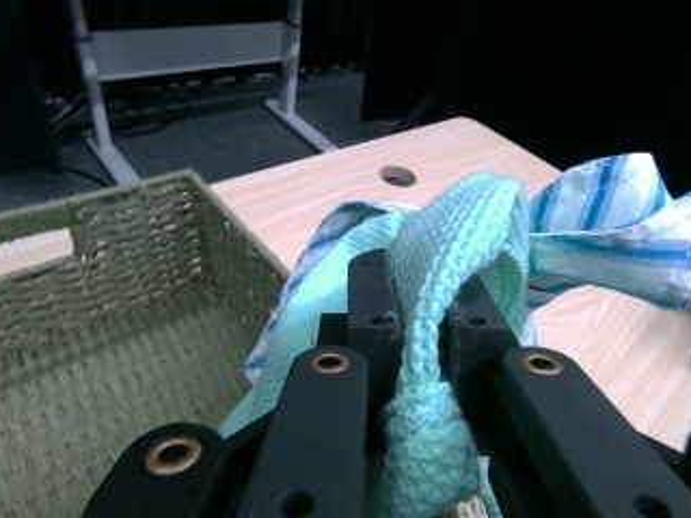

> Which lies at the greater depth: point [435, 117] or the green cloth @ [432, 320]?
Point [435, 117]
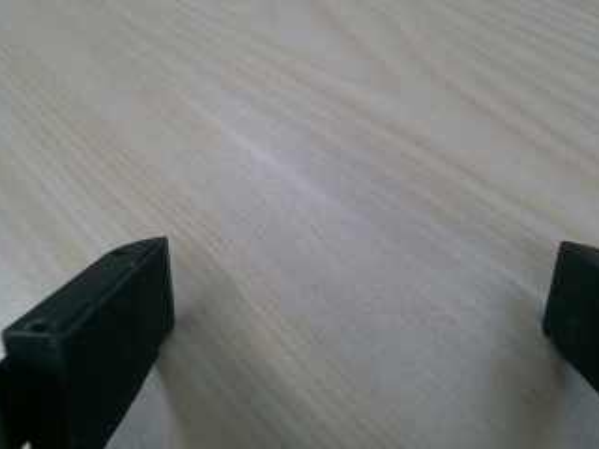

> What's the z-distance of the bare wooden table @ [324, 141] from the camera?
Around 12.5cm
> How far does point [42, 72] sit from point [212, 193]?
Around 8.2cm
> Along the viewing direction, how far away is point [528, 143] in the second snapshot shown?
Around 12.2cm
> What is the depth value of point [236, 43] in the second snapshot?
Around 14.7cm
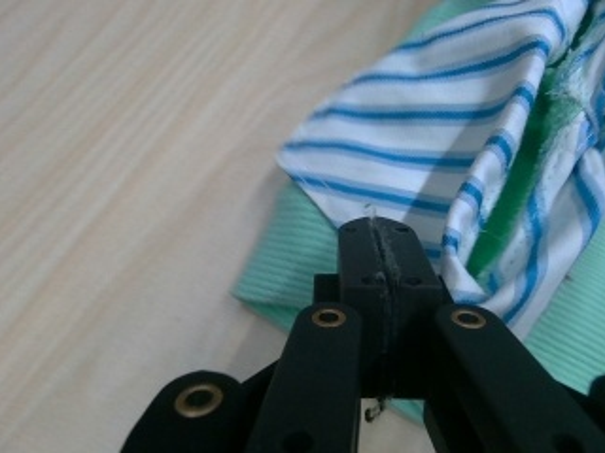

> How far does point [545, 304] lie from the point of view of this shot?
Around 12.8cm
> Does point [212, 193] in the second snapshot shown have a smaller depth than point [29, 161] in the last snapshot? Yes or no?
Yes
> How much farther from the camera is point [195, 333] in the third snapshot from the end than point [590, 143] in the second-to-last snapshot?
25.9cm
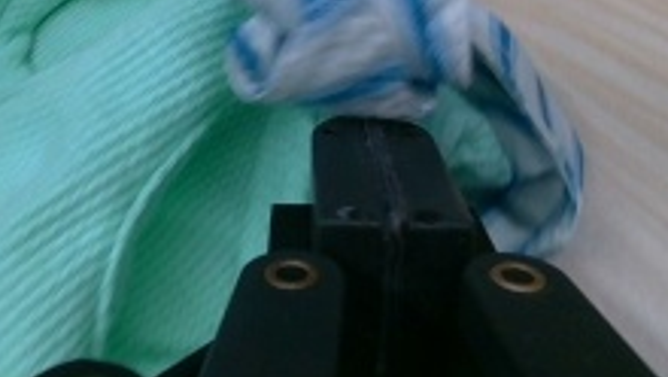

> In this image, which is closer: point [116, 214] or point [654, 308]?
Point [116, 214]
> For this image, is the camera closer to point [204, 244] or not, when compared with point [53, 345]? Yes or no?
No
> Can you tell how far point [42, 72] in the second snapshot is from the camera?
Around 14.4cm
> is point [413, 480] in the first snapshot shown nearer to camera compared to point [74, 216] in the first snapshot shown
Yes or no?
Yes
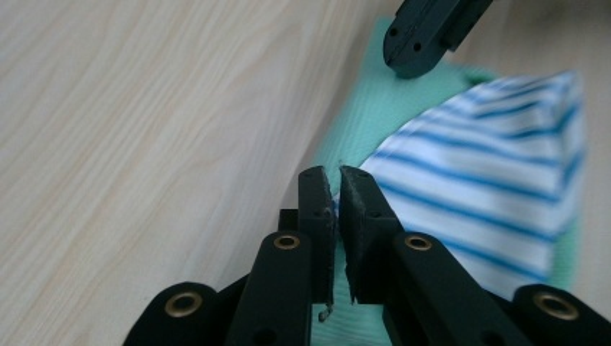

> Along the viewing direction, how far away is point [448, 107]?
Around 17.4cm
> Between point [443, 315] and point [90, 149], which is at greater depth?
Point [90, 149]
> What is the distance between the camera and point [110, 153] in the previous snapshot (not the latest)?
Around 10.3cm
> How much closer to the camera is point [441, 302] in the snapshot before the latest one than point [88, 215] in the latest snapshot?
8.7cm
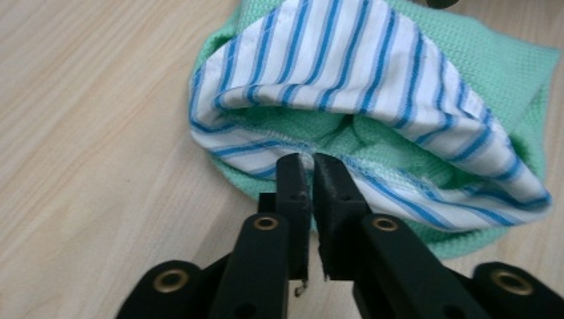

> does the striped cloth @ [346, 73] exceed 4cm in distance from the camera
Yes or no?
Yes
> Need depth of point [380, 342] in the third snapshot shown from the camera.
Around 7.6cm
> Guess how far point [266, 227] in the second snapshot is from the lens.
Around 11.2cm
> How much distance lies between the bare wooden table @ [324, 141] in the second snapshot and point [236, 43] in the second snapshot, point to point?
Around 5.4cm
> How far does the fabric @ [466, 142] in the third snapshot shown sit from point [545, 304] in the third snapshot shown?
Around 5.9cm
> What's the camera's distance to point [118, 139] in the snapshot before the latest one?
Around 18.2cm
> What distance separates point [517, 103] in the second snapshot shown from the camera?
Around 12.9cm
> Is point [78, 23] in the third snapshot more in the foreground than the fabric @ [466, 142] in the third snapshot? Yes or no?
No
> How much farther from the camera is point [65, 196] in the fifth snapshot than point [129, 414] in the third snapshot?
3.9cm
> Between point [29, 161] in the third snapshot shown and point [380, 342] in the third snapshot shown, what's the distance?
Around 16.5cm
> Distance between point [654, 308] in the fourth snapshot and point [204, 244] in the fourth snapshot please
Around 8.6cm
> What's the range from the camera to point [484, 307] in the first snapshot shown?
Around 8.5cm
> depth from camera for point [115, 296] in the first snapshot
Around 37.5cm
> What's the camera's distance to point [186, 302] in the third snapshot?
Around 14.3cm
